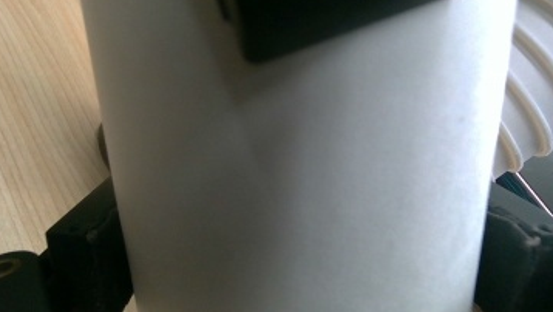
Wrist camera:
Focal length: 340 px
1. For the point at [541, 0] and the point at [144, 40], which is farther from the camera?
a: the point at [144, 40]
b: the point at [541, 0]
b
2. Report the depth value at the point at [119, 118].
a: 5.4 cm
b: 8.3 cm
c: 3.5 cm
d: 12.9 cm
a
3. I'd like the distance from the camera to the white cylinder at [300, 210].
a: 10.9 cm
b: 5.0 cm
b
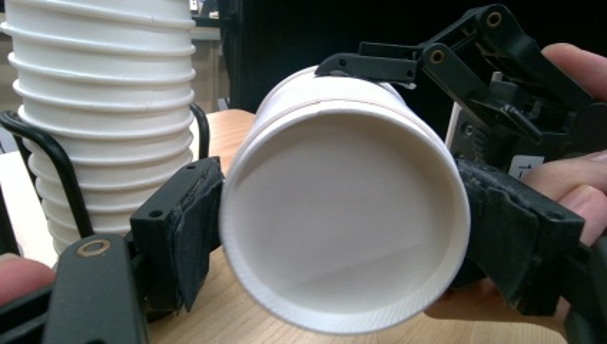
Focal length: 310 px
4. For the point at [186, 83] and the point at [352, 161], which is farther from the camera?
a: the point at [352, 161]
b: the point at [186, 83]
b
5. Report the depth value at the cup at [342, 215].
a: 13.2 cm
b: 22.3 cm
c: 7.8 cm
c
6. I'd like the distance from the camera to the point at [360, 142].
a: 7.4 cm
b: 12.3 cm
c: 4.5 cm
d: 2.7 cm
a
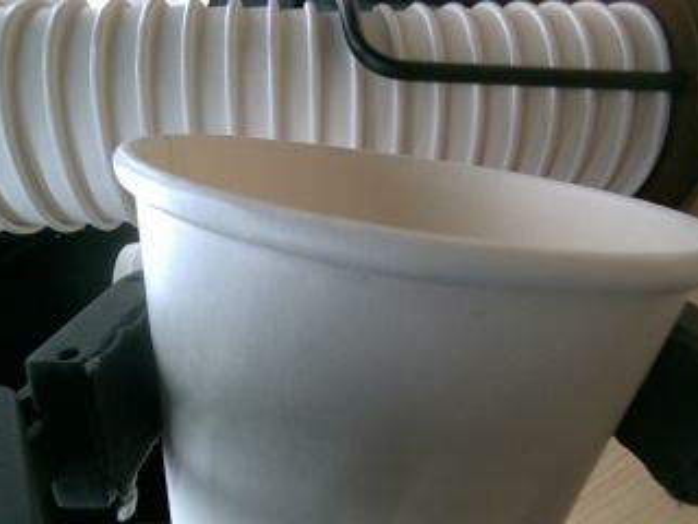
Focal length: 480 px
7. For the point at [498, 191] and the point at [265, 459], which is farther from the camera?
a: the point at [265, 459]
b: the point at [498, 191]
b
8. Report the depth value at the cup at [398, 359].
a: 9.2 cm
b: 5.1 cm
b
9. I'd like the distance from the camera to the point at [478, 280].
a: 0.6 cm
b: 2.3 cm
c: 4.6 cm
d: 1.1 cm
c
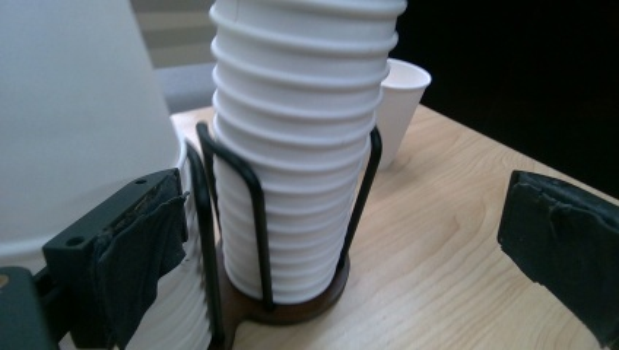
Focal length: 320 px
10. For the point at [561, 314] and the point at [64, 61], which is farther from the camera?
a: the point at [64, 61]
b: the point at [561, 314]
b
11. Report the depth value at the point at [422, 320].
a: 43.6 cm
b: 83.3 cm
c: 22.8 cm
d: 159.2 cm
c
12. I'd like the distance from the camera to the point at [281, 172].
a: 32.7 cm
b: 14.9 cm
b
